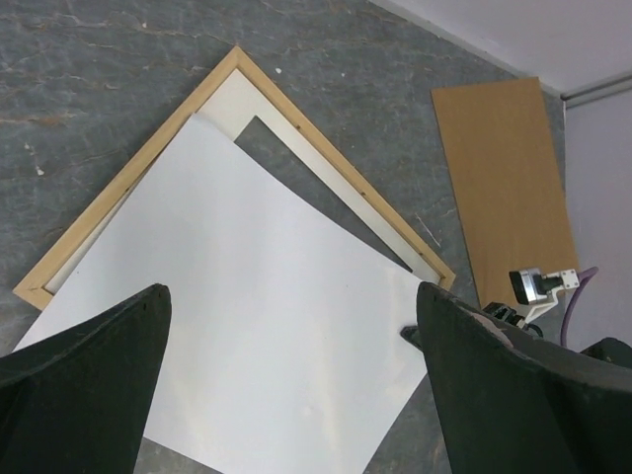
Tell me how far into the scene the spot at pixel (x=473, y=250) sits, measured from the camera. 68.9 cm
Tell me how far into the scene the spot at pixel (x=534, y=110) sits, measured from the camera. 80.9 cm
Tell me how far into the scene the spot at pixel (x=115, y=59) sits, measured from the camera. 41.7 cm
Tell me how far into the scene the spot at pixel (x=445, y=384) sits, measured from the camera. 12.0 cm
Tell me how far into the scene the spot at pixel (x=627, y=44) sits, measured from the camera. 72.6 cm
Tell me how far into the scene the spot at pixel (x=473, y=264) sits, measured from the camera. 68.7 cm
